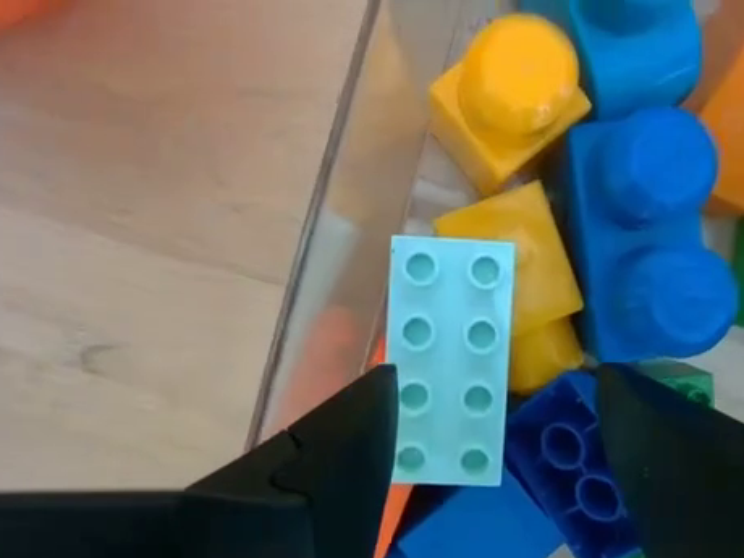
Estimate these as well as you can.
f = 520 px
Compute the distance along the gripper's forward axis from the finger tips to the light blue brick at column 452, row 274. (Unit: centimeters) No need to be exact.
Roughly 3 centimeters ahead of the tips.
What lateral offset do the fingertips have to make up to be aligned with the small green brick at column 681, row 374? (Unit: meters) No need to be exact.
Approximately 0.06 meters right.
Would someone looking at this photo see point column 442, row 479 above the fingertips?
No.
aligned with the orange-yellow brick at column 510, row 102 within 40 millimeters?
no
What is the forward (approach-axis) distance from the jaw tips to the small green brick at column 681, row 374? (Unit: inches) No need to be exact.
2 inches from the fingertips.
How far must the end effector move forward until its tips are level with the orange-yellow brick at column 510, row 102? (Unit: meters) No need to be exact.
0.03 meters forward.
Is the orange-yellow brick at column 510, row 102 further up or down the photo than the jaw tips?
In the photo, the orange-yellow brick at column 510, row 102 appears further up.
